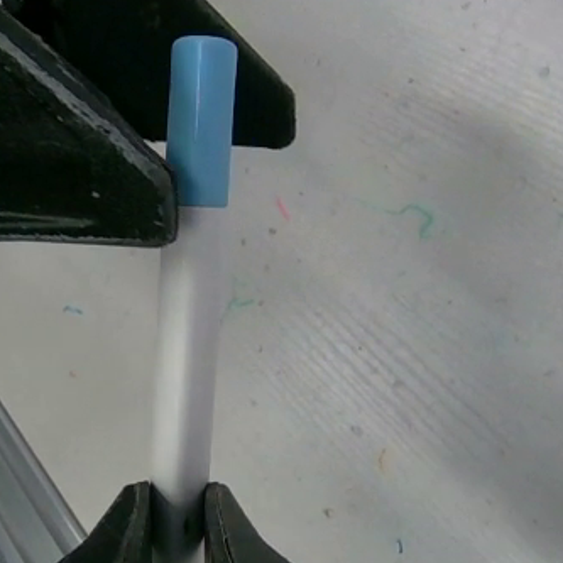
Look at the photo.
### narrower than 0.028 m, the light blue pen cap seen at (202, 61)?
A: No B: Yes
B

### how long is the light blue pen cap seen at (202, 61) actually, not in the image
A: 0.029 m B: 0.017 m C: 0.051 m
A

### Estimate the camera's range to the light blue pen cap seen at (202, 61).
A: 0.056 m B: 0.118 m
B

